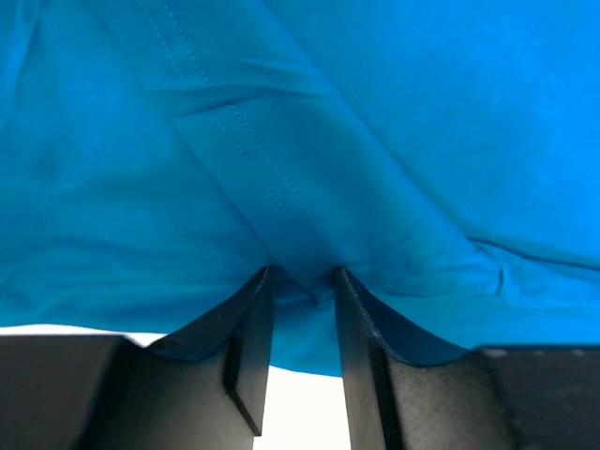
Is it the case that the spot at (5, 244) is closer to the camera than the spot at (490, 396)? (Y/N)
N
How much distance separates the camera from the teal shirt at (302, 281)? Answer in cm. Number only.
14.7
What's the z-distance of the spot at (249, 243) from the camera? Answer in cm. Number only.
14.3
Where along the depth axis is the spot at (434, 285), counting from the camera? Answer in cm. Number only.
14.8
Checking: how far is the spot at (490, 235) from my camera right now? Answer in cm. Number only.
14.0
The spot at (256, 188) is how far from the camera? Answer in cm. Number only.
13.0
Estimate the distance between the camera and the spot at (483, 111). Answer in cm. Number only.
11.8
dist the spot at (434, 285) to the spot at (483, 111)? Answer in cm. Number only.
6.8
